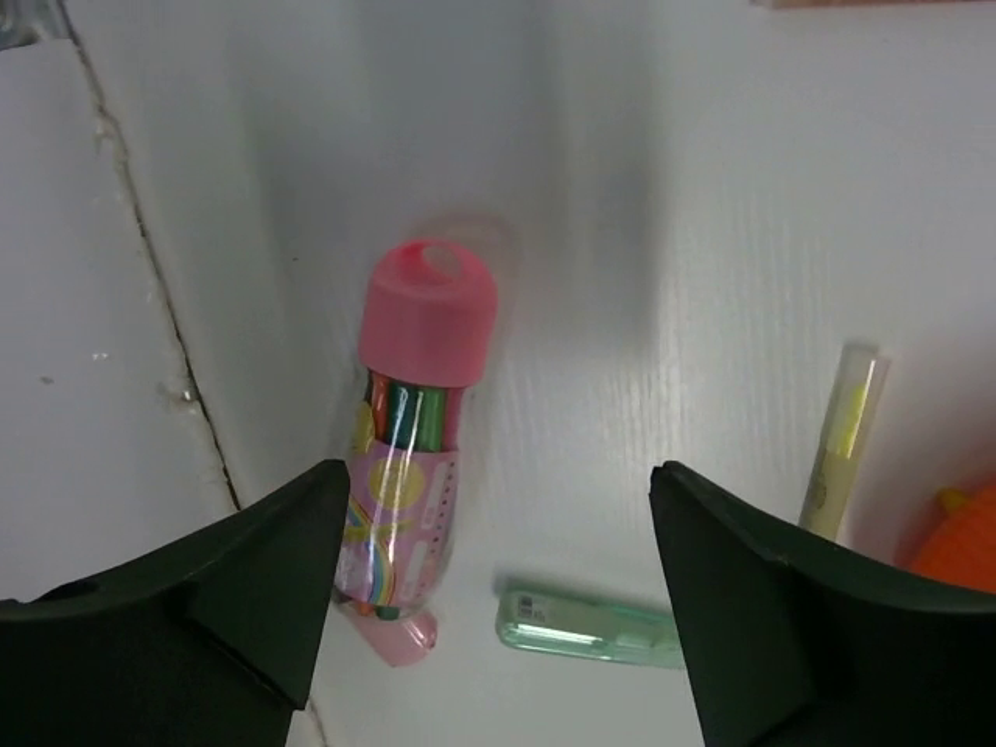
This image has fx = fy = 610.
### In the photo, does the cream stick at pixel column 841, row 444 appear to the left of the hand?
no

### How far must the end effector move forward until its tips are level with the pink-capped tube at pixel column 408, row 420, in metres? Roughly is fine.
approximately 0.04 m

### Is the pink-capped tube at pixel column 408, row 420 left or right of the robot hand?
left

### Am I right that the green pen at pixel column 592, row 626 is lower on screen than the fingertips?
yes

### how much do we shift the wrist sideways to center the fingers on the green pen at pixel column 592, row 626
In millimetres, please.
right 37 mm

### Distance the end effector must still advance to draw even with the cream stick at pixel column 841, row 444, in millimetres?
approximately 47 mm

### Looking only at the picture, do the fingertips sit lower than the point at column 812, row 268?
yes

